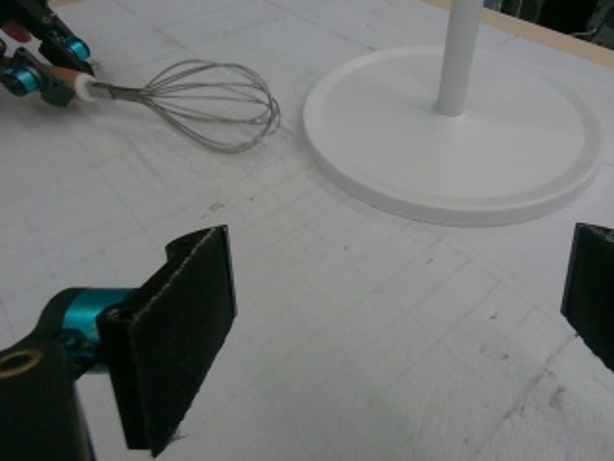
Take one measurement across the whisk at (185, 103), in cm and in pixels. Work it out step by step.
True size ≈ 14.7 cm
Opposite edges: (73, 90), (279, 114)
Size in the image = √((279 - 73)² + (114 - 90)²) = 207 px
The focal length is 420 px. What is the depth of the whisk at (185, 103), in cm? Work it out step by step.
Depth = focal length × true size / size in the image = 420 × 14.7 / 207 = 29.8 cm
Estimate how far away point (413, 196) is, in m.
0.234
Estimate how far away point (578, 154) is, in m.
0.259
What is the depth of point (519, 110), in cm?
29.4
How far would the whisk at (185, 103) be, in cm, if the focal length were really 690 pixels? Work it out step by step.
Depth = focal length × true size / size in the image = 690 × 14.7 / 207 = 49.0 cm
